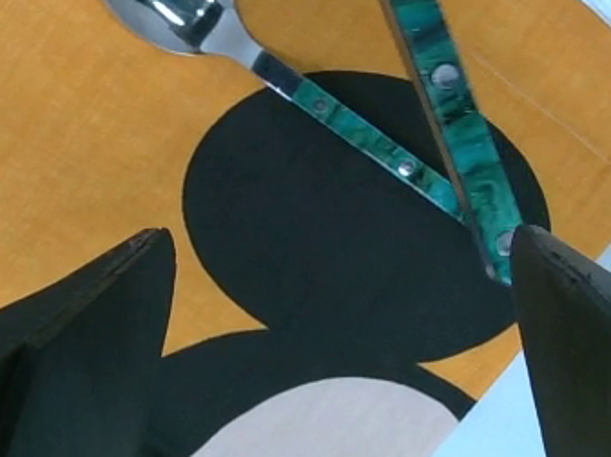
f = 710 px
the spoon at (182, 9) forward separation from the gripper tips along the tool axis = 15.0 cm
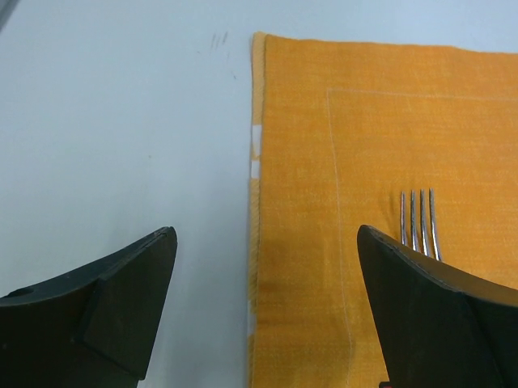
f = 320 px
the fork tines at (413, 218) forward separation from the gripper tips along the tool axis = 3.2 cm
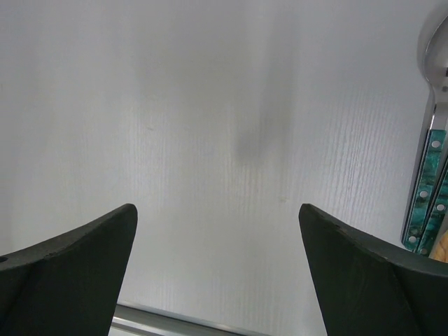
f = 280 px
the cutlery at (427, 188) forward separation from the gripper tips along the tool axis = 6.6 cm
